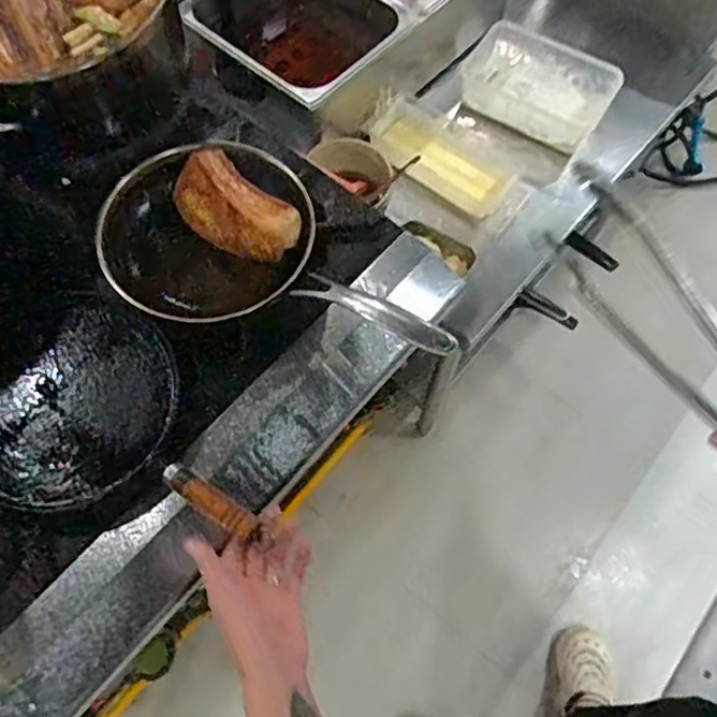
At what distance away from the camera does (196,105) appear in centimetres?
86.2

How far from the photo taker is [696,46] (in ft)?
4.300

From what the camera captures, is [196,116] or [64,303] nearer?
[64,303]

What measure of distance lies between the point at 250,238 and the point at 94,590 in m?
0.415

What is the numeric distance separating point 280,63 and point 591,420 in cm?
98.8

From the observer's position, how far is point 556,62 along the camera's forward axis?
1176 mm

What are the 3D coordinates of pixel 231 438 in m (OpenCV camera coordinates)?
(-0.142, 0.089, 0.711)

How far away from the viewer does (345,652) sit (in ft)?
4.267

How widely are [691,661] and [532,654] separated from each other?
1.114 ft

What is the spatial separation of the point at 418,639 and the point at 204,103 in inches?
42.55

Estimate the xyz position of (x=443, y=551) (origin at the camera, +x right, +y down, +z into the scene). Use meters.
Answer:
(0.184, 0.417, 1.386)

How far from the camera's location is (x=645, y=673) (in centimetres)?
135.3

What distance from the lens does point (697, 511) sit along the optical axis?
1388mm

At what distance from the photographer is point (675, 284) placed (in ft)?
1.621

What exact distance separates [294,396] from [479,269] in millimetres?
435

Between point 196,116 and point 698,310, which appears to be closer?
point 698,310

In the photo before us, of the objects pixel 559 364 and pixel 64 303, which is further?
pixel 559 364

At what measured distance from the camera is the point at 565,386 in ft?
4.792

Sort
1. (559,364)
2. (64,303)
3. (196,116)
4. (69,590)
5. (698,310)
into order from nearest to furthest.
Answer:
1. (698,310)
2. (69,590)
3. (64,303)
4. (196,116)
5. (559,364)

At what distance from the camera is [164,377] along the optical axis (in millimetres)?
740

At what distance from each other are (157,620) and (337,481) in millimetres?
717

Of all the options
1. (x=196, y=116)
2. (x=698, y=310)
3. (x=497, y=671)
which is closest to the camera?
(x=698, y=310)

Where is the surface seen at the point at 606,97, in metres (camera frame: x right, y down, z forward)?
(0.421, -0.443, 1.118)
